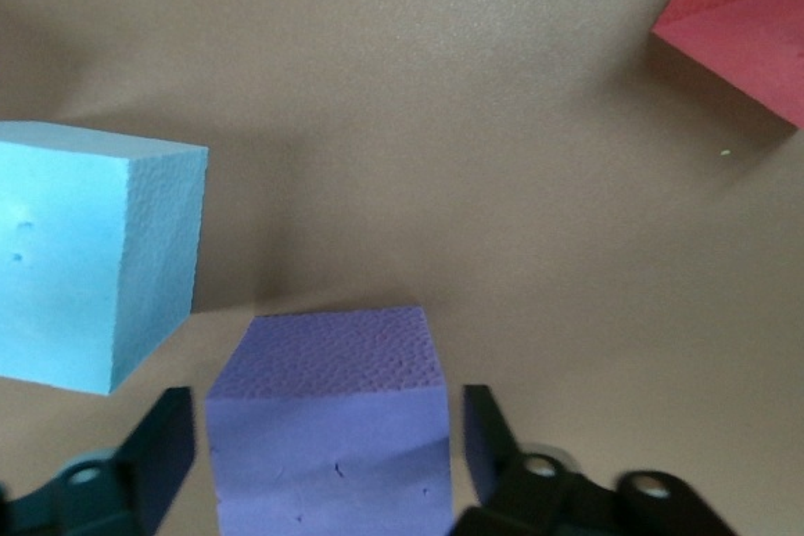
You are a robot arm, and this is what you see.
Straight-line range from the fingertips to the purple block at [329, 428]: four centimetres.
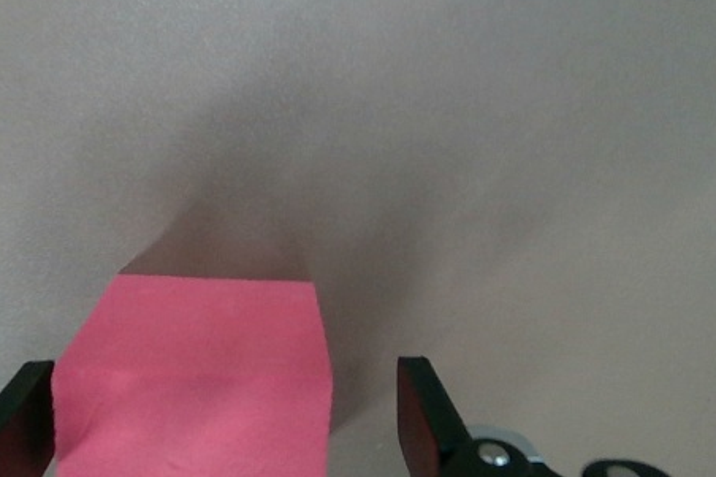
Straight-line range from the fingertips to the red block at [194, 417]: four centimetres.
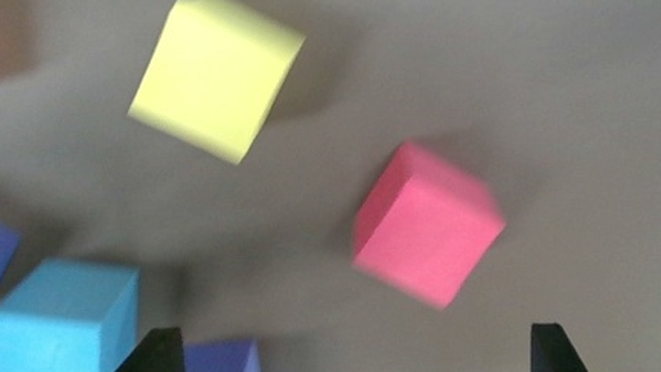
Straight-line range from the fingertips to the yellow block at [217, 73]: seventeen centimetres.
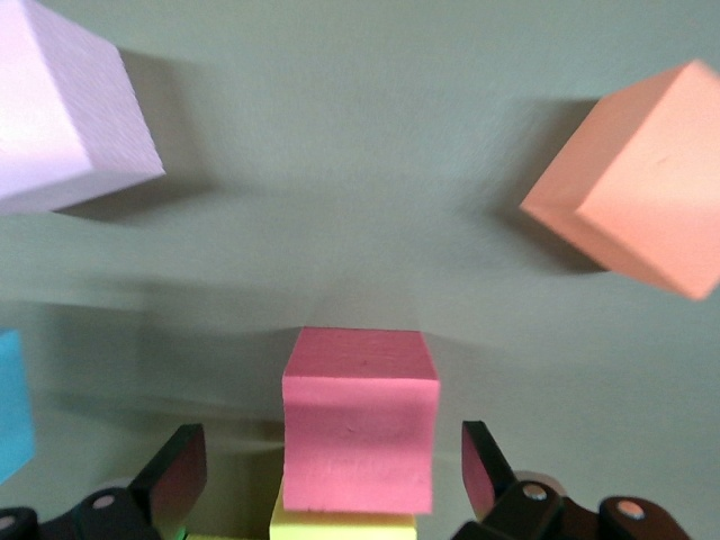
Straight-line range from the fingertips to the pinkish-red block at [361, 415]: one centimetre.
